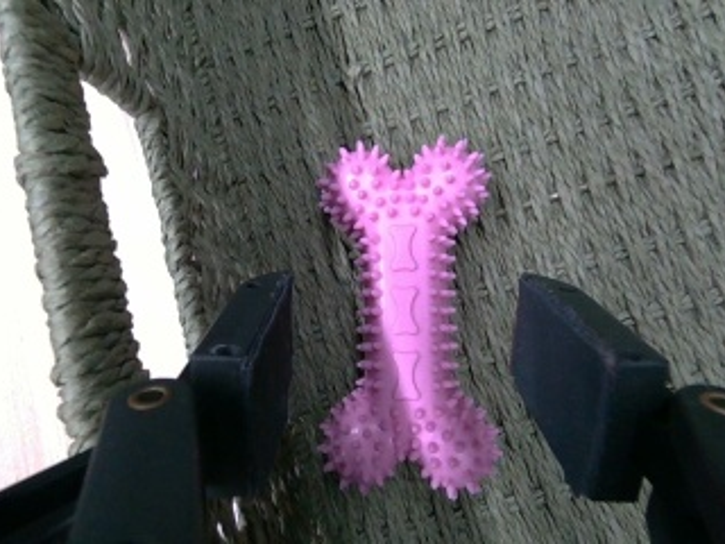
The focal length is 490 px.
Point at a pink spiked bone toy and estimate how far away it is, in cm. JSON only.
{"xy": [406, 415], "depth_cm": 15.5}
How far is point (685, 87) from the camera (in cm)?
18.0
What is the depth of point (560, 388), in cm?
8.3
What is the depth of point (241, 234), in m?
0.190
